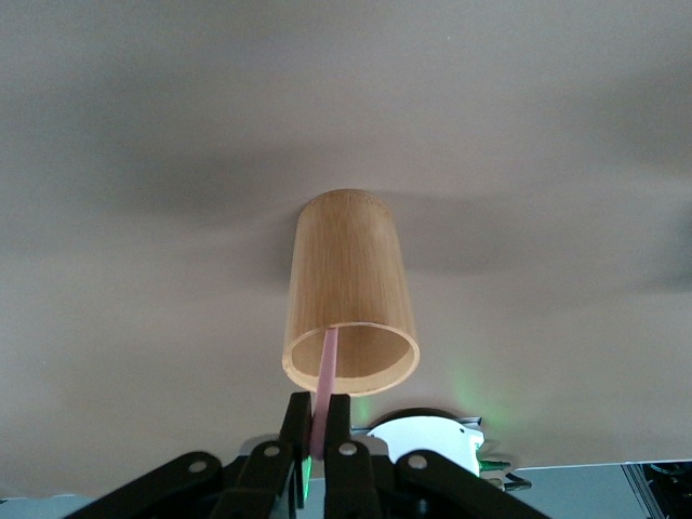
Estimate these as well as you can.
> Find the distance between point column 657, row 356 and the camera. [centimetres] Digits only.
47.9
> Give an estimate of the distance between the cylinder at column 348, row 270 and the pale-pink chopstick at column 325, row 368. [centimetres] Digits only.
8.5
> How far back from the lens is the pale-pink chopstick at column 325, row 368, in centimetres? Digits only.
18.3
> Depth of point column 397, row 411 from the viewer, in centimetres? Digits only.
56.6
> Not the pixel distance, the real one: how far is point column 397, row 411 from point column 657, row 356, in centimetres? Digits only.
31.8
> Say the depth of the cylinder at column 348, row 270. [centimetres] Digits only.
25.6
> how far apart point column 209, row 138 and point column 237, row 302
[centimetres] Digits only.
17.2
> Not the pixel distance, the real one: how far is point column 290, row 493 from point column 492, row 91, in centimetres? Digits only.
25.3
